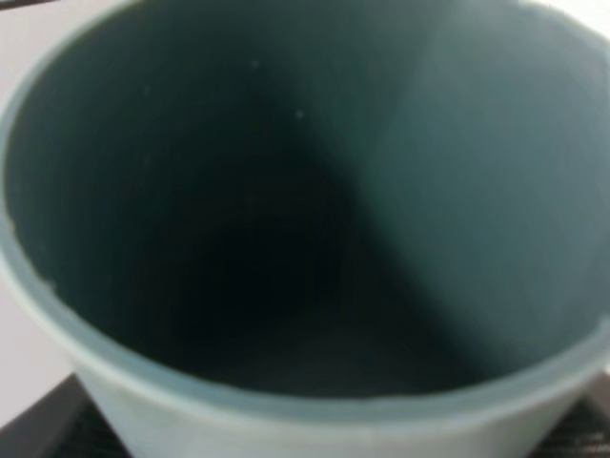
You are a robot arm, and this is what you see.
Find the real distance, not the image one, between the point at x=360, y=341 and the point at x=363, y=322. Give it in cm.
0.5cm.

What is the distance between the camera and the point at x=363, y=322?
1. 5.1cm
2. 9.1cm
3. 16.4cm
3. 16.4cm

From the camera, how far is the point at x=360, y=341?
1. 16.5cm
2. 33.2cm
1. 16.5cm

